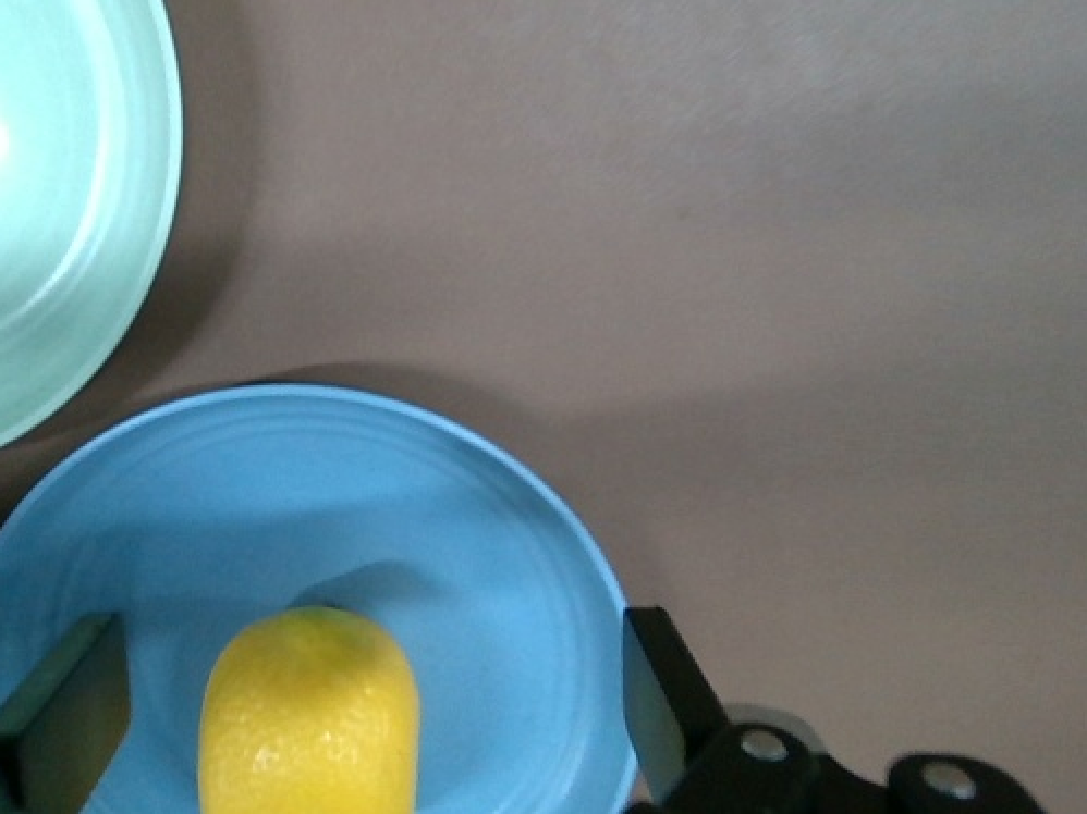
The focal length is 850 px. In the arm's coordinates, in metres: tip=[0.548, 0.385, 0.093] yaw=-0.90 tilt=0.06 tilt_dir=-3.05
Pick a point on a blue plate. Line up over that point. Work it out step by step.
Blue plate: at (473, 529)
Where the gripper would land: (400, 485)
Offset right in the picture ≈ 0.020 m
Offset up in the picture ≈ -0.013 m
Picture right, in the arm's axes = (cos(yaw), sin(yaw)) = (cos(-0.90), sin(-0.90)) = (0.622, -0.783)
Picture up, in the arm's axes = (-sin(yaw), cos(yaw)) = (0.783, 0.622)
Move = offset right × picture right + offset up × picture up = 0.020 × (0.622, -0.783) + (-0.013) × (0.783, 0.622) = (0.002, -0.024) m
Target = tip + move = (0.548, 0.385) + (0.002, -0.024) = (0.550, 0.361) m
Distance to move = √(0.002² + (-0.024)²) = 0.024 m
Lined up before moving (within 0.02 m)? 0.024 ≥ 0.02, so no
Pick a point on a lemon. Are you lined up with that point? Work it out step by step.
Lemon: at (310, 719)
Where the gripper would land: (400, 485)
Offset right in the picture ≈ -0.020 m
Offset up in the picture ≈ -0.044 m
Picture right, in the arm's axes = (cos(yaw), sin(yaw)) = (cos(-0.90), sin(-0.90)) = (0.622, -0.783)
Picture up, in the arm's axes = (-sin(yaw), cos(yaw)) = (0.783, 0.622)
Move = offset right × picture right + offset up × picture up = -0.020 × (0.622, -0.783) + (-0.044) × (0.783, 0.622) = (-0.047, -0.012) m
Target = tip + move = (0.548, 0.385) + (-0.047, -0.012) = (0.501, 0.373) m
Distance to move = √((-0.047)² + (-0.012)²) = 0.049 m
Lined up (within 0.02 m)? 0.049 ≥ 0.02, so no
